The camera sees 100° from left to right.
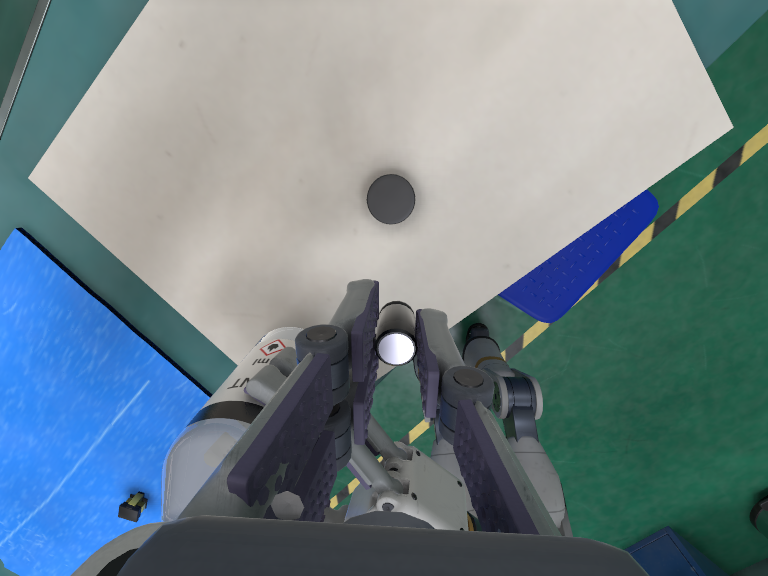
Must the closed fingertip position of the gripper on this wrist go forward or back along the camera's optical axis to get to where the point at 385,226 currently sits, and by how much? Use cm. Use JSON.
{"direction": "forward", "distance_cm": 12.6}

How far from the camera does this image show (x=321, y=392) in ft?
0.262

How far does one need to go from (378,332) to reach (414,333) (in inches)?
0.60

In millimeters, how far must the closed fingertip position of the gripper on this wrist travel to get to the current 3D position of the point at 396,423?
1241

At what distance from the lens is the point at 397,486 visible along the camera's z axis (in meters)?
0.195

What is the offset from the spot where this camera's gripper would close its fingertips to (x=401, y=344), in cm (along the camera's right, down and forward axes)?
(0.2, -0.1, 0.0)

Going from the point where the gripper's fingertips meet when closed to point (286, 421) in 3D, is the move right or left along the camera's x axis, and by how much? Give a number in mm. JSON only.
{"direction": "left", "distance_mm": 24}

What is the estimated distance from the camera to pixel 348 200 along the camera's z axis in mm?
252

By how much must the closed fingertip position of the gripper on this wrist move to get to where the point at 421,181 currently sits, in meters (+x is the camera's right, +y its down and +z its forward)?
(0.023, -0.104, 0.114)

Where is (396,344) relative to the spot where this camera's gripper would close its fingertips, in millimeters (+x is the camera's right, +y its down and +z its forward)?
(0, 0, 0)

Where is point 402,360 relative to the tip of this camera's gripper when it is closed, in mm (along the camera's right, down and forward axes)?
(3, 7, 3)

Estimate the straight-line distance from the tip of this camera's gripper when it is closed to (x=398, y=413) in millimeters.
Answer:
1208

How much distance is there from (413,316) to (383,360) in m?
0.028

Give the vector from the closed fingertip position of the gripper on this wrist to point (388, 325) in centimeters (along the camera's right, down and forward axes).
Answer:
(-0.3, -0.8, 0.3)

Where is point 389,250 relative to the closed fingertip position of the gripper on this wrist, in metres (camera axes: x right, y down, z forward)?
(-0.001, -0.054, 0.133)

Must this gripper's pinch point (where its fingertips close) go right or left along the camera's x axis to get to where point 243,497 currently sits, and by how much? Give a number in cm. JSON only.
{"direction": "left", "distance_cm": 2.7}

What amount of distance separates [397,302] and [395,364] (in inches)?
1.28

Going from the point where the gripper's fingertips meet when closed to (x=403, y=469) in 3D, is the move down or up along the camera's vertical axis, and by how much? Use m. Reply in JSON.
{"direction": "down", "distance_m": 0.093}

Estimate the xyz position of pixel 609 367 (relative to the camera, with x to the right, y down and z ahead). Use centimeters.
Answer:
(79.4, 28.0, 113.2)

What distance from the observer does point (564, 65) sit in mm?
215
